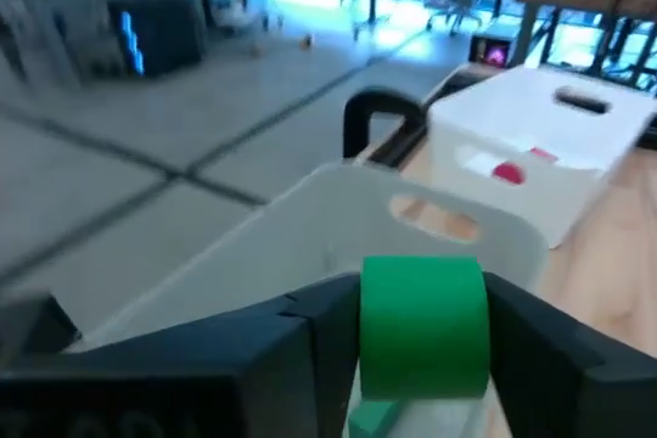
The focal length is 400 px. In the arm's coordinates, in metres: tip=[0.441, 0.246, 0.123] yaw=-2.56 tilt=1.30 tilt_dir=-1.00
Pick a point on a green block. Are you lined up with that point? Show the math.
Green block: at (422, 319)
Where the gripper would land, going straight down: (420, 291)
Offset right in the image ≈ -0.001 m
Offset up in the image ≈ -0.018 m
Image right, in the arm's axes = (cos(yaw), sin(yaw)) = (cos(-2.56), sin(-2.56)) = (-0.836, -0.549)
Image up, in the arm's axes = (-sin(yaw), cos(yaw)) = (0.549, -0.836)
Move = offset right * image right + offset up * image up = -0.001 * (-0.836, -0.549) + (-0.018) * (0.549, -0.836) = (-0.009, 0.016) m
Goal = tip + move = (0.441, 0.246) + (-0.009, 0.016) = (0.432, 0.262) m
Length of the move = sqrt((-0.009)^2 + 0.016^2) = 0.018 m
Lined up (within 0.02 m)? 0.018 < 0.02, so yes
